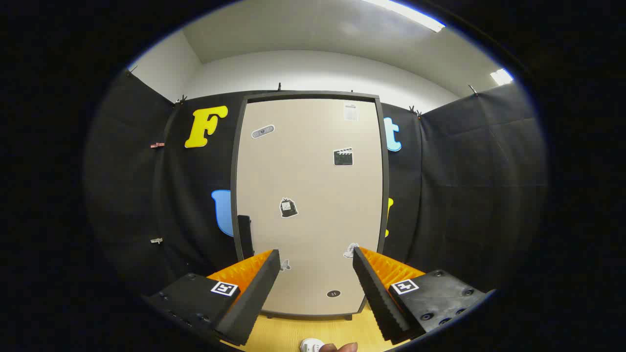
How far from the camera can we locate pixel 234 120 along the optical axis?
74.5 centimetres

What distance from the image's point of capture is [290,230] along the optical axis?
336 millimetres

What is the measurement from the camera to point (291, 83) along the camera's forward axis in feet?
2.851

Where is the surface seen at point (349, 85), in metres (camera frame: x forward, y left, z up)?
(0.931, -0.231, 0.795)

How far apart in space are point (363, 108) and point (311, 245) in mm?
389

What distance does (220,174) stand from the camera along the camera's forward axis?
2.378 feet

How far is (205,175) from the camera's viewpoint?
71.3cm

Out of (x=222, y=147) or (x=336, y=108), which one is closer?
(x=336, y=108)

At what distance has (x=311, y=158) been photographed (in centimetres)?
33.8

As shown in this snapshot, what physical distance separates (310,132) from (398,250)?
105.7 cm

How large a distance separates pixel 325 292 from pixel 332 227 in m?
0.230

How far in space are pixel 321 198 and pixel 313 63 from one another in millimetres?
1211

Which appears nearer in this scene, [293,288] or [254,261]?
[254,261]

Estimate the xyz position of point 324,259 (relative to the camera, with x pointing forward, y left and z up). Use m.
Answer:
(0.338, -0.019, -0.210)

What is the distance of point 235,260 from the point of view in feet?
2.324

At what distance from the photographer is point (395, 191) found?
924mm

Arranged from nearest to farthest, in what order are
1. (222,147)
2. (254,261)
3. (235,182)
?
(254,261) → (235,182) → (222,147)
